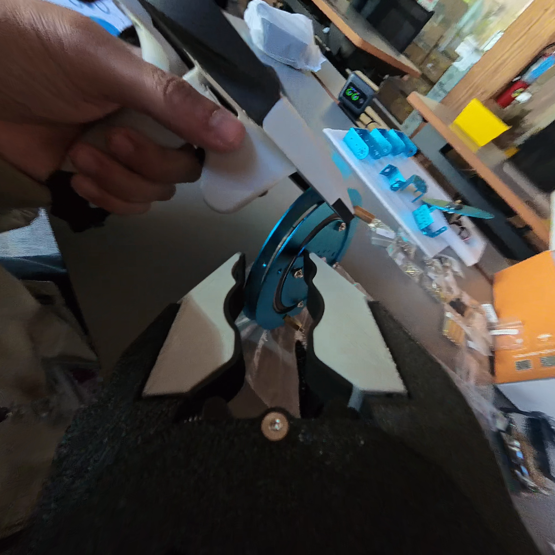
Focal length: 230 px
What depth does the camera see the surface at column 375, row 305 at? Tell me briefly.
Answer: It's 0.091 metres away.
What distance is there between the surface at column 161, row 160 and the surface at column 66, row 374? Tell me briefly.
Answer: Somewhere around 0.135 metres.
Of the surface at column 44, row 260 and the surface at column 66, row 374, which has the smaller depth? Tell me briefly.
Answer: The surface at column 66, row 374 is in front.
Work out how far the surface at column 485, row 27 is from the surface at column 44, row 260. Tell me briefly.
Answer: I'd say 4.836 metres.
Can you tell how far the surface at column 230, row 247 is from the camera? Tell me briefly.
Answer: That's 0.228 metres.
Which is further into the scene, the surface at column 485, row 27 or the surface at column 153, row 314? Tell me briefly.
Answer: The surface at column 485, row 27 is more distant.
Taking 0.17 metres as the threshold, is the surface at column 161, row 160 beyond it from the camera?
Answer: Nope.
